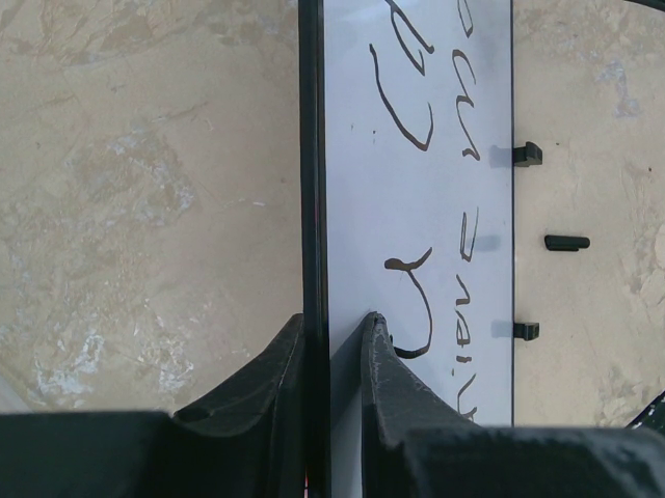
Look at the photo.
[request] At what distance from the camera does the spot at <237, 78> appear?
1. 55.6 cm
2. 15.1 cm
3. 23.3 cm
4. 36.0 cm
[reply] 4.
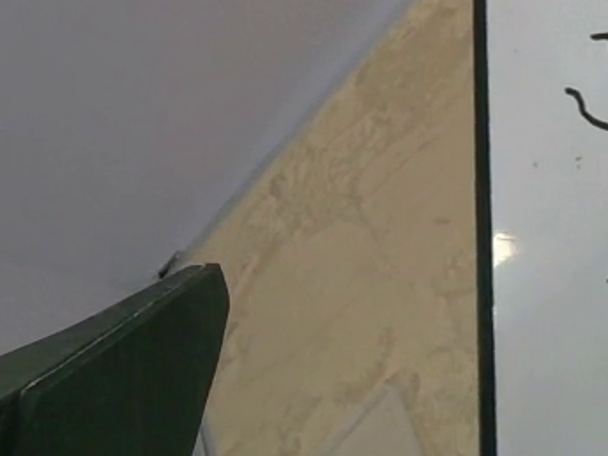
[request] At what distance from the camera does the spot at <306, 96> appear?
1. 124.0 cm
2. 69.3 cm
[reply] 2.
